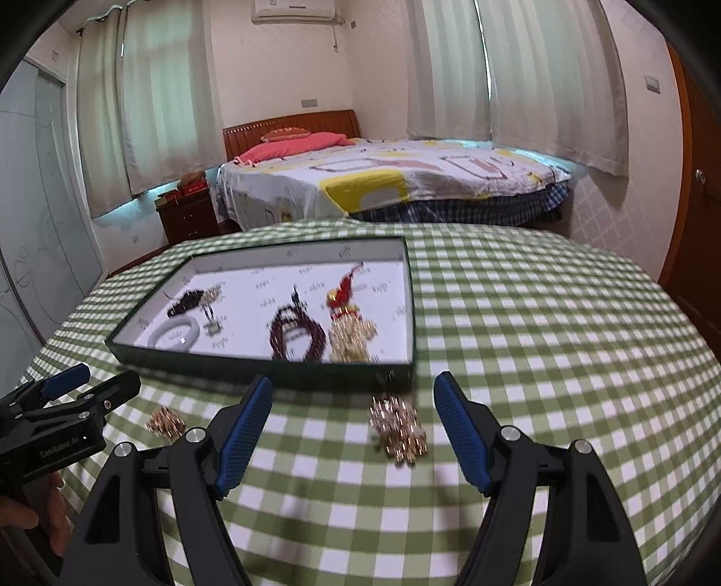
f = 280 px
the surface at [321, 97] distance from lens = 221 cm.
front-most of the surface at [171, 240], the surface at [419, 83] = The surface at [419, 83].
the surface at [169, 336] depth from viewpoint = 27 cm.
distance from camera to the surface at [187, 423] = 18 cm.
